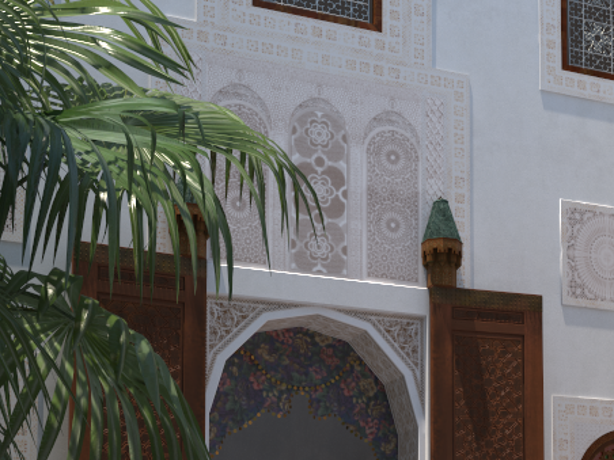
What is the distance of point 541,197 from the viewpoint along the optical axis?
6174 millimetres

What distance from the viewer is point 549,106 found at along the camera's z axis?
20.8 feet

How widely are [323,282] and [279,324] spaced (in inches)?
11.7

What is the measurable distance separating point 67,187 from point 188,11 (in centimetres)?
211

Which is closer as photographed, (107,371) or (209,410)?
(107,371)

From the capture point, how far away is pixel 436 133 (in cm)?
607

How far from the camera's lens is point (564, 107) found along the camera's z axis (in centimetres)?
637

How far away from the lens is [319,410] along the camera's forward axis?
576cm

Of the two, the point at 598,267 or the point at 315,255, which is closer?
the point at 315,255

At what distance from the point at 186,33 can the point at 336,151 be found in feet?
2.73

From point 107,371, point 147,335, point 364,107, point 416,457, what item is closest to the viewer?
point 107,371

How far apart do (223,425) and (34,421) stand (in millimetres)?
915

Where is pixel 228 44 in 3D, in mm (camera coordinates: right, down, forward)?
(-342, -814, 5856)

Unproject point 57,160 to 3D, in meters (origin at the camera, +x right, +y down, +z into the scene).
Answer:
(-0.62, -0.16, 3.23)

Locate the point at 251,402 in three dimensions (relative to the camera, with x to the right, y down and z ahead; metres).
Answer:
(-0.27, 0.80, 5.68)

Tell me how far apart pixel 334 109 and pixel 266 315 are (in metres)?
1.07

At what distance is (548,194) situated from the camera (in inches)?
244

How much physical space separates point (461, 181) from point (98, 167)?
2.49 meters

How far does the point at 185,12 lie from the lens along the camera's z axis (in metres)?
5.84

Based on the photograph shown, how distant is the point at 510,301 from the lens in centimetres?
581

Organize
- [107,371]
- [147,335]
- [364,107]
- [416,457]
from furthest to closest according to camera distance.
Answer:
[364,107] → [416,457] → [147,335] → [107,371]

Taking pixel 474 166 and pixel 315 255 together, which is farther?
pixel 474 166

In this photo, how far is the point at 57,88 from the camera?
155 inches
